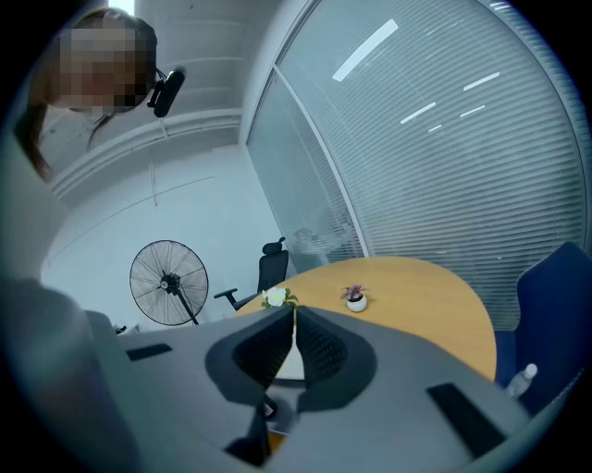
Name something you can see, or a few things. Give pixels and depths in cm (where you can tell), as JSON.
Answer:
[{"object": "black chair", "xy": [269, 269], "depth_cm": 143.6}, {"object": "floor fan", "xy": [168, 282]}]

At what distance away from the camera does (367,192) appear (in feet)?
2.183

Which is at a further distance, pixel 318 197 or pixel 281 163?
pixel 281 163

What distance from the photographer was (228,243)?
1.588 m

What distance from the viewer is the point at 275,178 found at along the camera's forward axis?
1.371 metres

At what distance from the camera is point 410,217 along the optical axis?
0.531m

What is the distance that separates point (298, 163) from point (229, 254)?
1.270 meters

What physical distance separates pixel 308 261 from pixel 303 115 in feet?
4.238

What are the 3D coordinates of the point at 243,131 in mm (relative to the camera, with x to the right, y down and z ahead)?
(-732, -1434, 1540)

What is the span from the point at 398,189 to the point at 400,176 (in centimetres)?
5.9

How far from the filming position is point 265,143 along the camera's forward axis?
126.9cm

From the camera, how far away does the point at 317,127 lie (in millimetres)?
723

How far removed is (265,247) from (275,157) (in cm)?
95.2

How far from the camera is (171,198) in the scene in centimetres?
137.2

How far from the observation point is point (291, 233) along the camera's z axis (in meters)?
1.521

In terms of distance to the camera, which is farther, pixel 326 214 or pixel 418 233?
pixel 326 214

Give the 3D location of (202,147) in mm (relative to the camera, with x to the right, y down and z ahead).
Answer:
(-1398, -1322, 1581)

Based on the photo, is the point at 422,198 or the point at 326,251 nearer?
the point at 422,198
